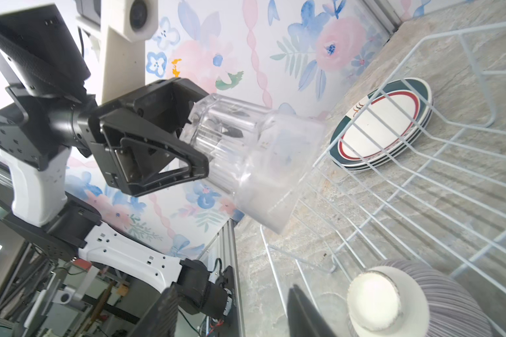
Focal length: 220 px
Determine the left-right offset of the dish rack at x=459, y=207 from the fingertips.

It comes to 10.5 inches to the right.

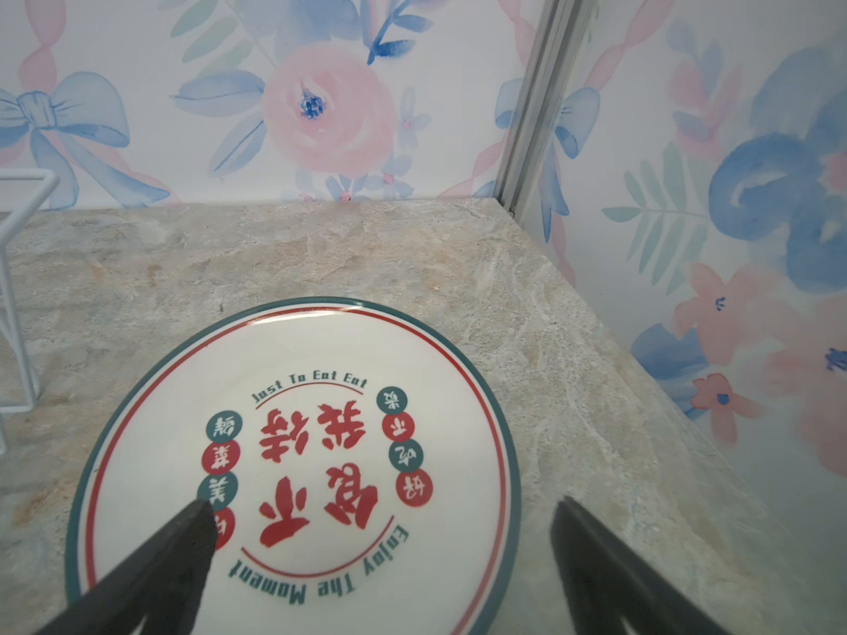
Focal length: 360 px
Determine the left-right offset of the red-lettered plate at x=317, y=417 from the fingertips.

It comes to 1.4 inches to the left.

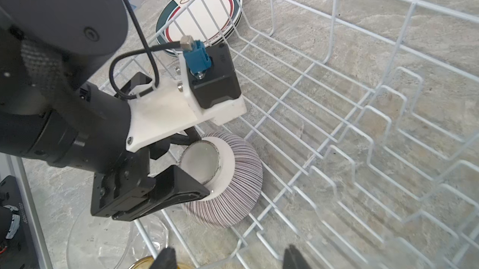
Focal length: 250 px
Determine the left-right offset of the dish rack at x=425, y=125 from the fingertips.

It comes to 9.2 inches to the right.

